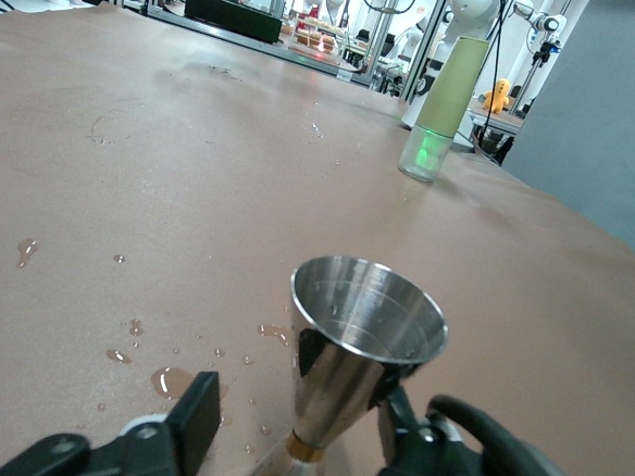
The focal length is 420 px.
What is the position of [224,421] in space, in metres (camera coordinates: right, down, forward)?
(-0.047, 0.092, 0.209)

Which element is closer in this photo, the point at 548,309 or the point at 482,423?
the point at 482,423

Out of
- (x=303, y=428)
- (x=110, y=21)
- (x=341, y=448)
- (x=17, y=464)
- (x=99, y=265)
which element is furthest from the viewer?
(x=110, y=21)

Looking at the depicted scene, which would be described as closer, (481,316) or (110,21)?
(481,316)

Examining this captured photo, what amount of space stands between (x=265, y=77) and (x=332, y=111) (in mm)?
267

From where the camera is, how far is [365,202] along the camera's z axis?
0.55 metres

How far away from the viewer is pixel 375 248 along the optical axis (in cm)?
43.7

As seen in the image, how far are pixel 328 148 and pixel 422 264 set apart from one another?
35.3cm

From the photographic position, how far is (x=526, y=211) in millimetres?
783

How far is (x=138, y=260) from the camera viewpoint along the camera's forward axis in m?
0.30

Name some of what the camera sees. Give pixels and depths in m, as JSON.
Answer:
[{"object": "jigger", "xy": [349, 357], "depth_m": 0.104}]

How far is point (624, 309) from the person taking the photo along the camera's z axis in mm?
504

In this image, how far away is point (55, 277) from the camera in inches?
10.27

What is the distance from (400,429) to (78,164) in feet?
1.30

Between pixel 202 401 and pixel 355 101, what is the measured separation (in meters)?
1.31

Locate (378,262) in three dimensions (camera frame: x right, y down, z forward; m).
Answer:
(0.060, 0.024, 0.412)

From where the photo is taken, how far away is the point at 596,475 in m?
0.25

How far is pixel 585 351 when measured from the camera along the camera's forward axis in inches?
15.05
